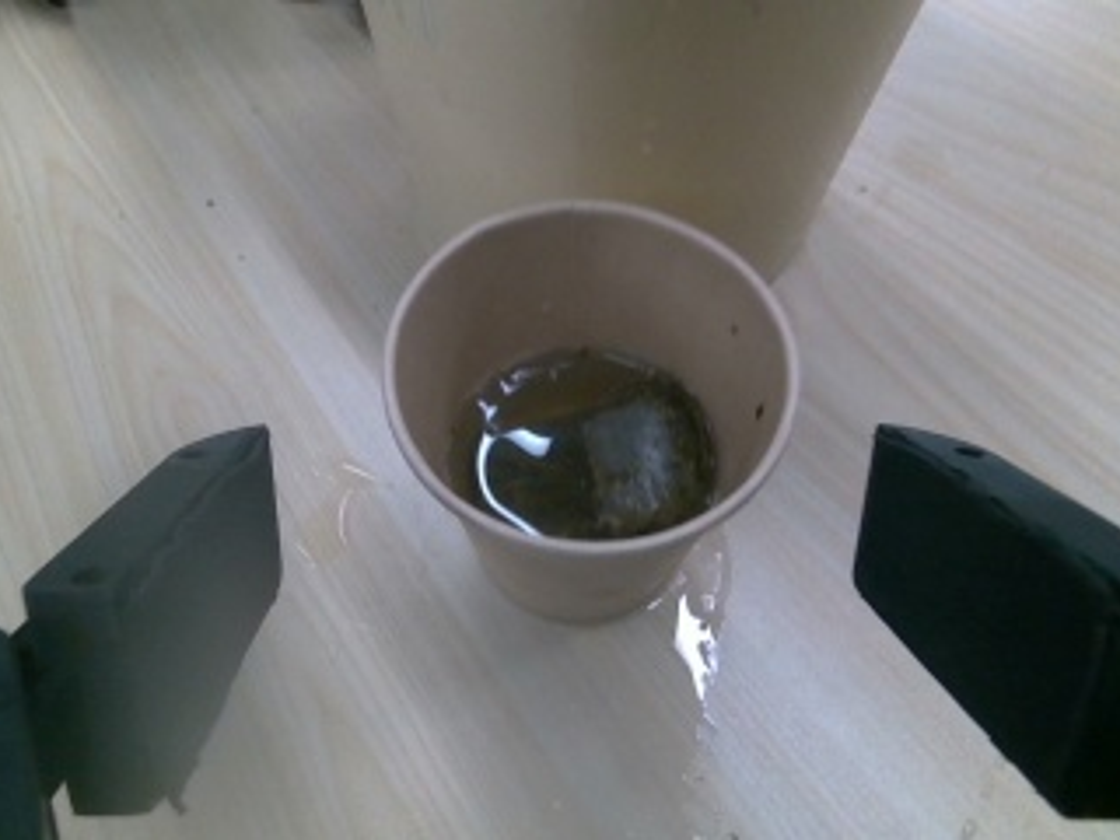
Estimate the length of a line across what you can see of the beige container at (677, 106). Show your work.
True size ≈ 11.8 cm
Opposite edges: (407, 138), (852, 138)
Size in the image = 852 - 407 = 445 px
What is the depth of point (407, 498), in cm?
21.5
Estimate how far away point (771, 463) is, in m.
0.123
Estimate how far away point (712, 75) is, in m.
0.153
